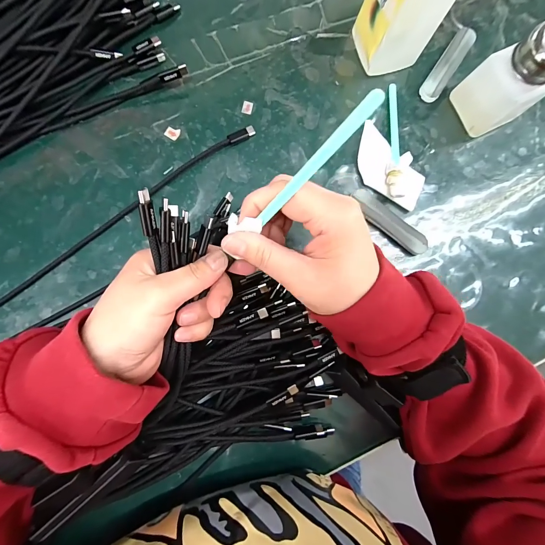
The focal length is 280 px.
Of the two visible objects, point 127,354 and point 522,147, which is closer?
point 127,354

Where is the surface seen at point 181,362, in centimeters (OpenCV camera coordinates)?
(-6.6, 6.5, 20.3)

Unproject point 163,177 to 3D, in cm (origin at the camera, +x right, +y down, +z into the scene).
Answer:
(-10.0, -8.6, 25.8)

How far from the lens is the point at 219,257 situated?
187 millimetres

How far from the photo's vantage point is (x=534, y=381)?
192mm

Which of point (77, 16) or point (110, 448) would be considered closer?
point (110, 448)

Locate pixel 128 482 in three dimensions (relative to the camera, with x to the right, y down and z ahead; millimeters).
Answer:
(-116, 168, 227)

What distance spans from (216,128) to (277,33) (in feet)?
0.38

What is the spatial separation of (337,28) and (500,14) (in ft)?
0.59

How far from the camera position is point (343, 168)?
27.0cm

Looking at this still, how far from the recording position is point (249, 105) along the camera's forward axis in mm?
271

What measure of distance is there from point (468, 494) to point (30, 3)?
52.8cm

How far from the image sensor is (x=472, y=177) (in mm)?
279

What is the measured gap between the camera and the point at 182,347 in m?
0.20

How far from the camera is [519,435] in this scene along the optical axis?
190 mm

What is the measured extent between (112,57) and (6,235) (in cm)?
18.5

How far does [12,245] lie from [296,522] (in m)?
0.31

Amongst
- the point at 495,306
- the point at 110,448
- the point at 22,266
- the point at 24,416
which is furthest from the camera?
the point at 495,306

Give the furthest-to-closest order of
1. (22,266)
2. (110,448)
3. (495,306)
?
(495,306), (22,266), (110,448)

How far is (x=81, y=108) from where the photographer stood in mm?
257

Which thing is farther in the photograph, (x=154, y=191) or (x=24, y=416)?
(x=154, y=191)

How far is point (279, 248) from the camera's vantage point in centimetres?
16.3

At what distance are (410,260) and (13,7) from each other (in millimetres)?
417
